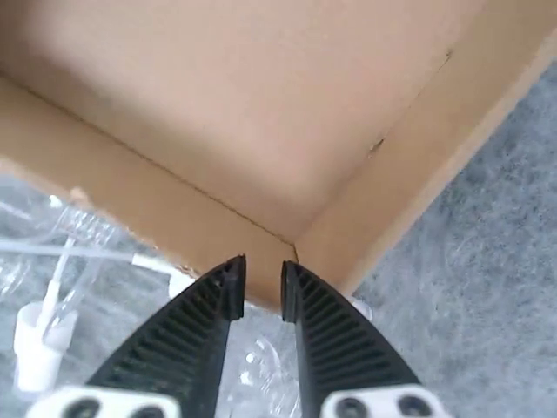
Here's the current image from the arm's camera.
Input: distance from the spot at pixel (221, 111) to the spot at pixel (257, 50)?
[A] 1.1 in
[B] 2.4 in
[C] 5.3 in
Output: A
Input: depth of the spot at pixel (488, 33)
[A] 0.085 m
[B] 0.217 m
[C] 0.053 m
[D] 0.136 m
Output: D
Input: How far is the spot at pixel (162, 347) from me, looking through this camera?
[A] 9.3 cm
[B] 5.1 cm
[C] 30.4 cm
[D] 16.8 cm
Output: A
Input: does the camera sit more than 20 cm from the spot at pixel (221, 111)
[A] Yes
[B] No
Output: B
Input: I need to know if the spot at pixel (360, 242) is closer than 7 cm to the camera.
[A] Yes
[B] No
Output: B
